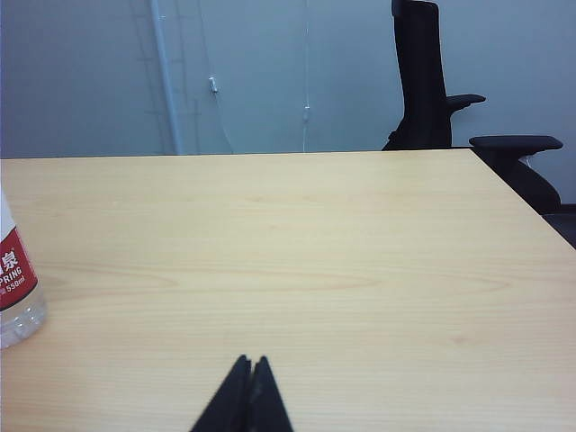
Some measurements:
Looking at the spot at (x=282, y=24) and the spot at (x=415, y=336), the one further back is the spot at (x=282, y=24).
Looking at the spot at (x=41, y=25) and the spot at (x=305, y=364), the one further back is the spot at (x=41, y=25).
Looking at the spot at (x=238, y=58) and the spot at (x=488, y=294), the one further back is the spot at (x=238, y=58).
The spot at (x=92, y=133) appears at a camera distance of 6.4 ft.
